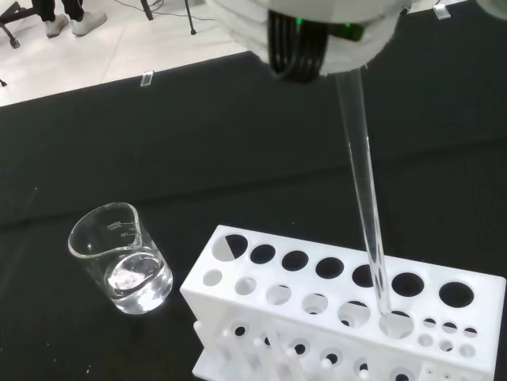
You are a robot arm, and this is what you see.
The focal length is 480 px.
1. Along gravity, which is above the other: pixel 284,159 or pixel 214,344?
pixel 214,344
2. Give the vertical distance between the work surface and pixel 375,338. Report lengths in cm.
around 9.0 cm
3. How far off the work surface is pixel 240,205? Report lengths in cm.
around 0.0 cm
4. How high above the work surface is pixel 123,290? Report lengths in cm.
around 3.5 cm
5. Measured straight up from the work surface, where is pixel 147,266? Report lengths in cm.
around 4.3 cm
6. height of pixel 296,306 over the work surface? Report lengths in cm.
around 9.1 cm
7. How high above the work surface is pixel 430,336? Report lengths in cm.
around 8.6 cm
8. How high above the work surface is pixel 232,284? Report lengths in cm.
around 8.9 cm
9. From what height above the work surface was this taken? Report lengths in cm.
around 38.8 cm
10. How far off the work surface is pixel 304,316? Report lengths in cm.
around 9.1 cm
